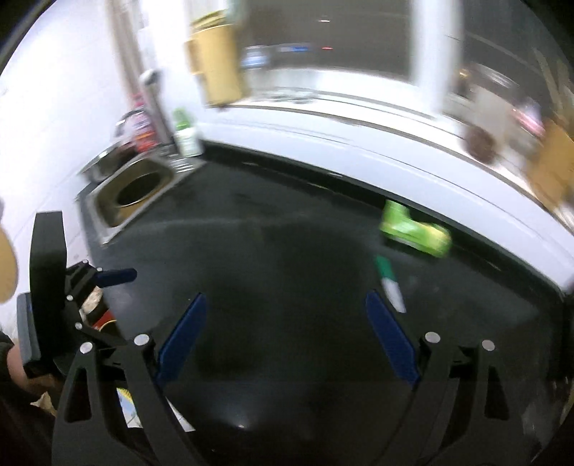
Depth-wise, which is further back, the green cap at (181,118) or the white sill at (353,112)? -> the green cap
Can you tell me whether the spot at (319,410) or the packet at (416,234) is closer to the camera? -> the spot at (319,410)
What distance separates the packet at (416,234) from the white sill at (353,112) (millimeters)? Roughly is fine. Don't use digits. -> two hundred fifty-four millimetres
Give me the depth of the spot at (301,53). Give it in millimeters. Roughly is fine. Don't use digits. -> three hundred fifty-seven millimetres
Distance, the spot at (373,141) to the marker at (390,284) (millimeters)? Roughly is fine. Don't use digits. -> two hundred forty-nine millimetres
